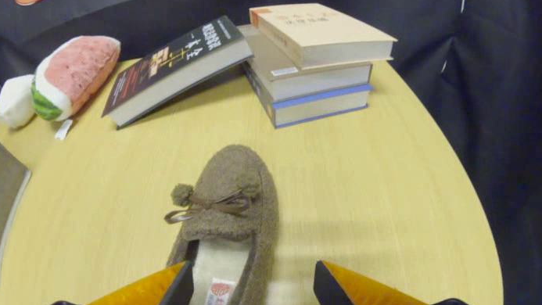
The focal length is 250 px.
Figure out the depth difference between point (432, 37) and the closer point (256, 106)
11 inches
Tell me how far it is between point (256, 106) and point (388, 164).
9 inches
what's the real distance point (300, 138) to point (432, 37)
31 inches
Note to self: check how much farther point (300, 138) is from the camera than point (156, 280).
9 inches
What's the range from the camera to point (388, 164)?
12 inches
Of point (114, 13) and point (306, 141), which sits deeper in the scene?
point (114, 13)
